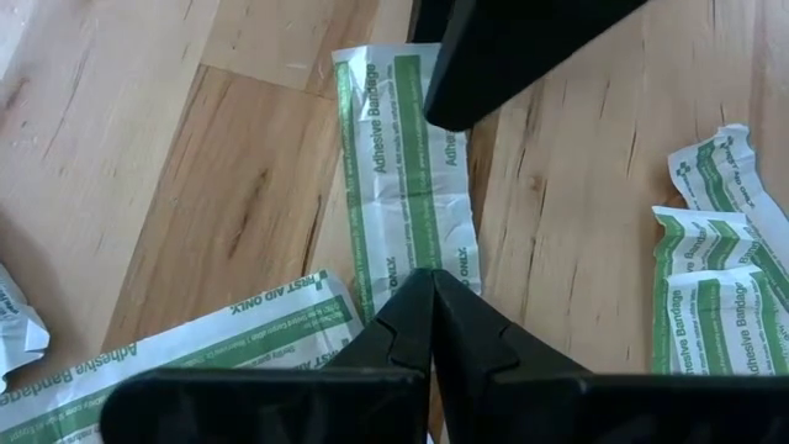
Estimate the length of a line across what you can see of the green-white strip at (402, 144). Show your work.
True size: about 5.9 cm
Edges: (391, 44), (416, 266)
Apparent size = sqrt((416 - 391)^2 + (266 - 44)^2) = 223 px
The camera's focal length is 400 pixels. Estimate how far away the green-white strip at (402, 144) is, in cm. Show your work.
Depth = focal length * true size / apparent size = 400 * 5.9 / 223 = 10.6 cm
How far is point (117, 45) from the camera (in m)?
0.10
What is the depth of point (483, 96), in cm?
8.6
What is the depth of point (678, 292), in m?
0.11
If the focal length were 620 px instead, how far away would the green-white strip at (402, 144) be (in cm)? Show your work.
Depth = focal length * true size / apparent size = 620 * 5.9 / 223 = 16.4 cm
